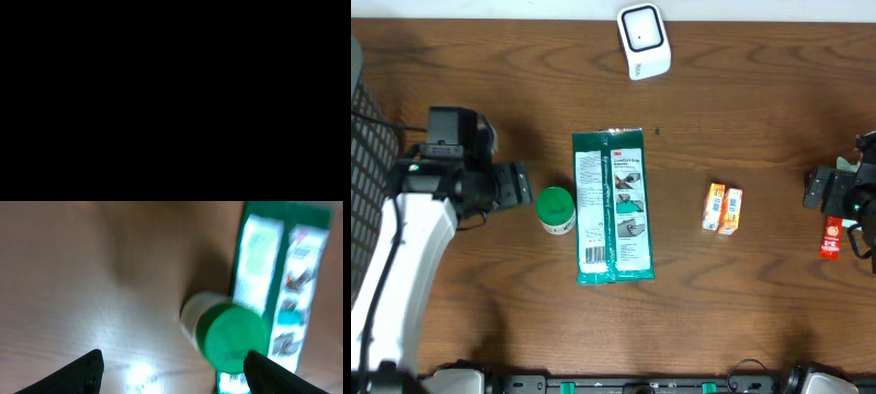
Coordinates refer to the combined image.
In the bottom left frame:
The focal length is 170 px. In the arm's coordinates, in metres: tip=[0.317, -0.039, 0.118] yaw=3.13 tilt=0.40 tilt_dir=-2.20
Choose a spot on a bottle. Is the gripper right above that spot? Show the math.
Bottle: pixel (230, 337)
Going straight down, the gripper lands at: (148, 311)
Error right in the picture ≈ 0.067 m
Error up in the picture ≈ -0.010 m
Picture right, in the arm's axes = (cos(yaw), sin(yaw)) = (cos(3.13), sin(3.13)) = (-1.000, 0.012)
Picture up, in the arm's axes = (-sin(yaw), cos(yaw)) = (-0.012, -1.000)
Move = error right * picture right + error up * picture up = 0.067 * (-1.000, 0.012) + (-0.010) * (-0.012, -1.000) = (-0.067, 0.011) m
Goal = tip + move = (0.317, -0.039) + (-0.067, 0.011) = (0.250, -0.028) m
Distance to move = sqrt((-0.067)^2 + 0.011^2) = 0.068 m
Lined up (within 0.02 m)? 0.068 >= 0.02, so no
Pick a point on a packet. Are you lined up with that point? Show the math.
Packet: pixel (279, 281)
Going straight down, the gripper lands at: (148, 311)
Error right in the picture ≈ 0.178 m
Error up in the picture ≈ 0.037 m
Picture right, in the arm's axes = (cos(yaw), sin(yaw)) = (cos(3.13), sin(3.13)) = (-1.000, 0.012)
Picture up, in the arm's axes = (-sin(yaw), cos(yaw)) = (-0.012, -1.000)
Move = error right * picture right + error up * picture up = 0.178 * (-1.000, 0.012) + 0.037 * (-0.012, -1.000) = (-0.178, -0.035) m
Goal = tip + move = (0.317, -0.039) + (-0.178, -0.035) = (0.139, -0.074) m
Distance to move = sqrt((-0.178)^2 + (-0.035)^2) = 0.181 m
Lined up (within 0.02 m)? 0.181 >= 0.02, so no
